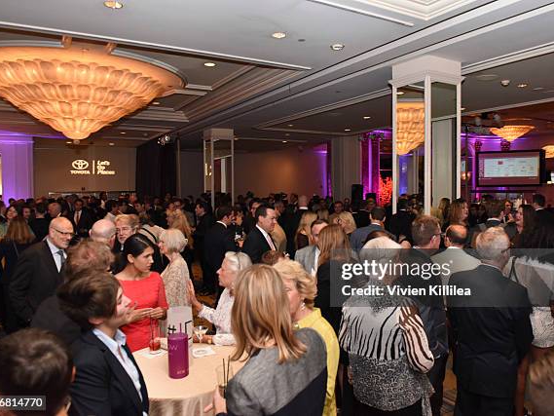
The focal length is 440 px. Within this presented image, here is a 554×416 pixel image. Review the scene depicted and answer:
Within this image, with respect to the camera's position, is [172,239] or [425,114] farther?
[425,114]

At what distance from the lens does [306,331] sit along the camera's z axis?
5.34 feet

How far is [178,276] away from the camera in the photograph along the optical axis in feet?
11.3

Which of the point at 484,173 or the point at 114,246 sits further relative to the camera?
the point at 484,173

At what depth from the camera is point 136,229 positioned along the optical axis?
4623 millimetres

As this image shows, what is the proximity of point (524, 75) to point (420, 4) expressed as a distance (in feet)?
9.91

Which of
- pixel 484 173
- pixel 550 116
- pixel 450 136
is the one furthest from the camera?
pixel 484 173

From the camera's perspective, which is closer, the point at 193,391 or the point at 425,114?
the point at 193,391

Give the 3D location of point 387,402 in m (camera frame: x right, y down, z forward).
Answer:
(0.54, 0.96, 2.17)

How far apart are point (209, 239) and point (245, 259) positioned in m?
2.74

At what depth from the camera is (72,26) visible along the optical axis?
4341mm

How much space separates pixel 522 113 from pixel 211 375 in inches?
412

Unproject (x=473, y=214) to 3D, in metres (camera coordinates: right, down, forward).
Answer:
(3.14, 0.11, 7.05)

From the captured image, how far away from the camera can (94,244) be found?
2536 mm

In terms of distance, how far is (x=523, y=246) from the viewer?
3432 mm

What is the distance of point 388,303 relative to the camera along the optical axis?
2.13 m

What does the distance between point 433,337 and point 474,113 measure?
26.0ft

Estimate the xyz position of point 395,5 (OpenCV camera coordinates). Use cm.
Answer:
(106, -180, 393)

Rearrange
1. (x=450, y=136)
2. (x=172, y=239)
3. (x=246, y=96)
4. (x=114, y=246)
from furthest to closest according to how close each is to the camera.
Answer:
(x=246, y=96) → (x=450, y=136) → (x=114, y=246) → (x=172, y=239)

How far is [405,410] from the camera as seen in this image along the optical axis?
2204 millimetres

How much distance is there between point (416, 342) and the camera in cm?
206

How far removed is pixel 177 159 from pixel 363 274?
12480 mm

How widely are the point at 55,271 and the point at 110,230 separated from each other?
548 mm
